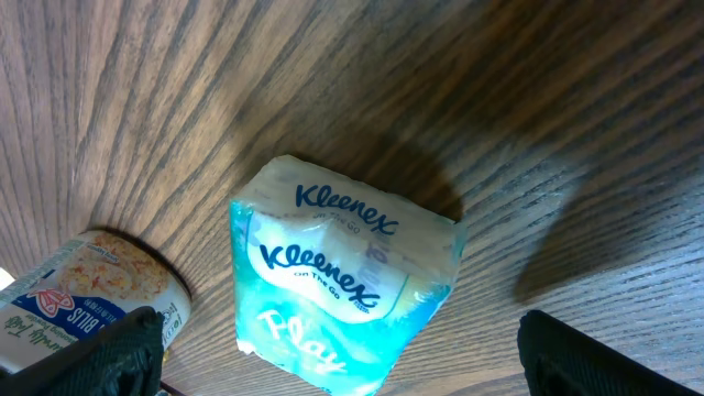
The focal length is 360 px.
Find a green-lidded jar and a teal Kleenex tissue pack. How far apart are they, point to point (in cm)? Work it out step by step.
Green-lidded jar: at (83, 303), depth ≈ 13.5 cm
Teal Kleenex tissue pack: at (336, 288), depth ≈ 8.1 cm
Difference across the image ≈ 10.1 cm
Depth difference = 13.5 − 8.1 = 5.4 cm
Straight-line distance = √(difference across the image² + depth difference²) = √(10.1² + 5.4²) = 11.5 cm
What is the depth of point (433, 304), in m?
0.076
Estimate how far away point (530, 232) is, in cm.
8.5
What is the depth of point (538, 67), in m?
0.063
